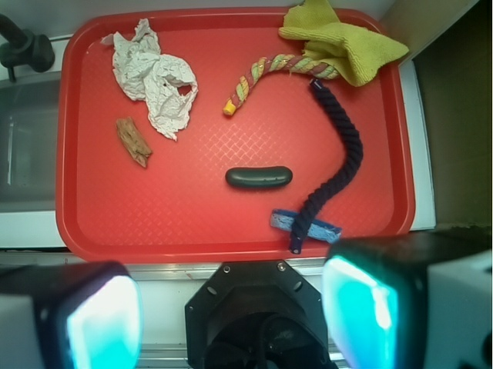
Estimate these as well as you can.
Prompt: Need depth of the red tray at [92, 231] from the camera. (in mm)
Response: About 290 mm

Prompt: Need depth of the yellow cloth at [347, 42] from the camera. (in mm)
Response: About 271 mm

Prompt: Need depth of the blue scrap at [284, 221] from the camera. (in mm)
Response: About 278 mm

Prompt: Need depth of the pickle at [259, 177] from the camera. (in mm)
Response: About 282 mm

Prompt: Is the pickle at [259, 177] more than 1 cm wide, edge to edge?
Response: Yes

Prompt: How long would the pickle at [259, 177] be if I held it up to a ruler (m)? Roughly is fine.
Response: About 0.07 m

